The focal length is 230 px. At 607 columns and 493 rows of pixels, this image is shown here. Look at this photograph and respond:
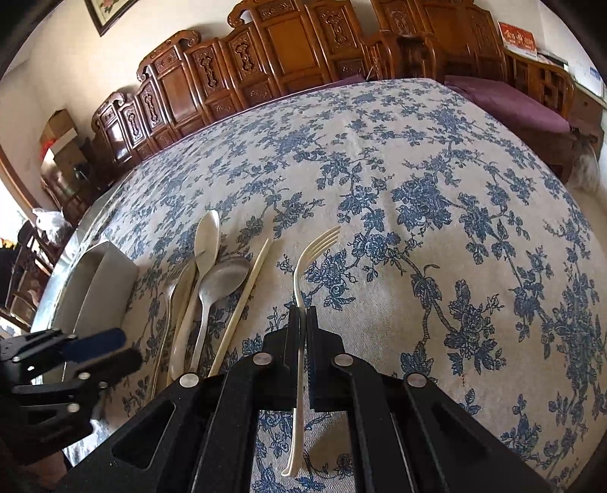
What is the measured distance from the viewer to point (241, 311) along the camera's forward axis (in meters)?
0.159

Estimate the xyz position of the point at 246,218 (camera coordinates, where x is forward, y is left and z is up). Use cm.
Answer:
(22.5, 5.6, 3.7)

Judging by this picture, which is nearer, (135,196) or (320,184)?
(320,184)

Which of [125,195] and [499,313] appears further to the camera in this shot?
[125,195]

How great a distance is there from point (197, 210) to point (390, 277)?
23.6cm

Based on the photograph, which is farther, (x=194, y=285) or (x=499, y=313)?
(x=194, y=285)

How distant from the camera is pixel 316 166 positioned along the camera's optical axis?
24.2 centimetres

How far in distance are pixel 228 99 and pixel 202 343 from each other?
4.250 ft

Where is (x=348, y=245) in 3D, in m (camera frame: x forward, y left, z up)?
(0.166, -0.033, 0.007)

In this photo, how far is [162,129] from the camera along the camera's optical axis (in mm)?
1143

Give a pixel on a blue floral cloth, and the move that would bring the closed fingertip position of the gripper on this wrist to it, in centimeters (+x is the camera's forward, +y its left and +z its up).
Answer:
(436, 182), offset (4.7, -11.9, 10.2)

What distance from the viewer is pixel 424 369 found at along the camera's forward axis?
10.1cm

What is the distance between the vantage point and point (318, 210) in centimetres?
19.8

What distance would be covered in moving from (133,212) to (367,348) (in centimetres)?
45.1

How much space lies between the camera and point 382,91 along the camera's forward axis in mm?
364

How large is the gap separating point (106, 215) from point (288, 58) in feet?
3.434

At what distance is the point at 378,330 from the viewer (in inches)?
4.87

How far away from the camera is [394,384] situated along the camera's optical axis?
6.9 centimetres

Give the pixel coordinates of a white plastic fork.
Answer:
(302, 261)
